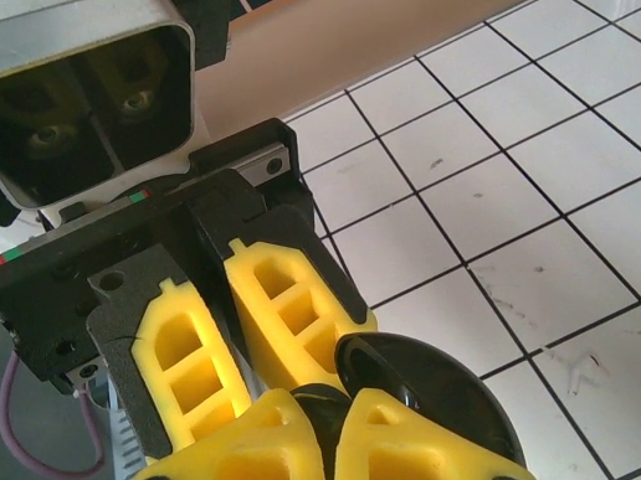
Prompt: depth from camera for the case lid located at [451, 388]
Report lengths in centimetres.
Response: approximately 8.9 cm

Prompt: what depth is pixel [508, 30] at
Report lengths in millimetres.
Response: approximately 611 mm

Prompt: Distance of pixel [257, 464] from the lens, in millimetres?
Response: approximately 71 mm

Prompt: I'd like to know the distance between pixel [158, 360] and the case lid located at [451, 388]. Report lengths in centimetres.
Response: approximately 6.4 cm

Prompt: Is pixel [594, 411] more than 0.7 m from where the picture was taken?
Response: no

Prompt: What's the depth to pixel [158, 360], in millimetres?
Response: approximately 109 mm

